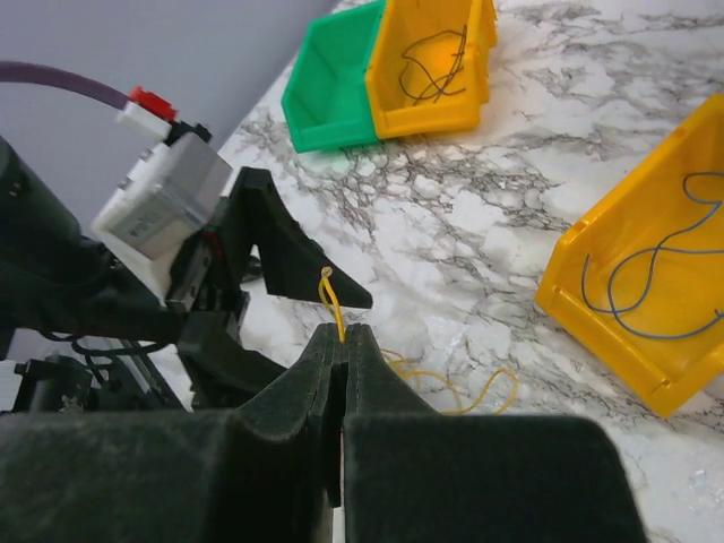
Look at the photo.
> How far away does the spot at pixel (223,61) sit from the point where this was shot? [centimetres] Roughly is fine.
I'd say 72 cm.
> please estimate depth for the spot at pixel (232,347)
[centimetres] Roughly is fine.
I'd say 21 cm.
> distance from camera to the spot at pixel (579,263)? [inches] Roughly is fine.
The camera is 13 in from the spot at pixel (579,263).
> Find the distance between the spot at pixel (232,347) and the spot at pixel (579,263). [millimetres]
It's about 258 mm.
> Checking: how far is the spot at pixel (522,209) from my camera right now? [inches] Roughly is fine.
Estimated at 17 in.
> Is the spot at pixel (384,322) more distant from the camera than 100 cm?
no
